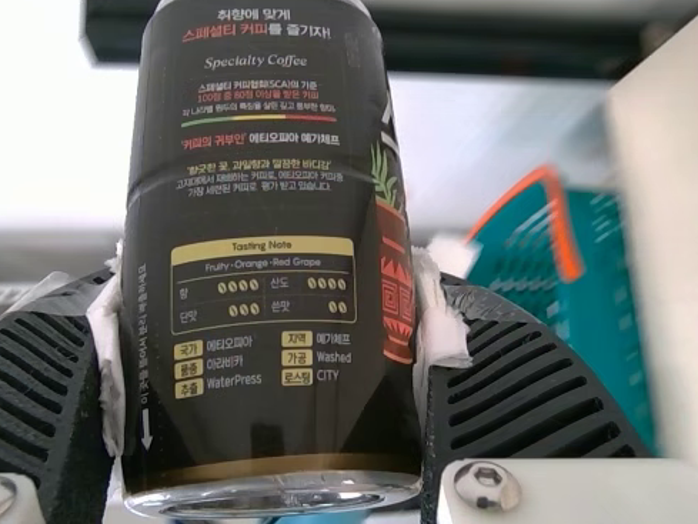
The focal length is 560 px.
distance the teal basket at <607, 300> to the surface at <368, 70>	449mm
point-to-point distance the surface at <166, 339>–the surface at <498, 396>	53mm
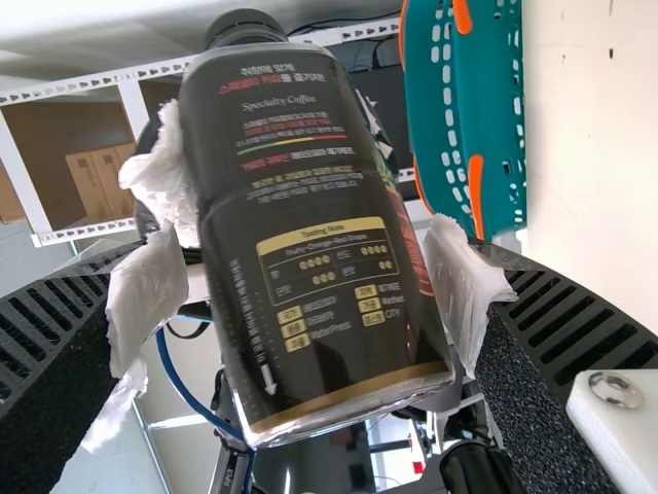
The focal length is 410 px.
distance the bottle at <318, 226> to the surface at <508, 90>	409mm
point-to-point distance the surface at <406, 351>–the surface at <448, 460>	457mm
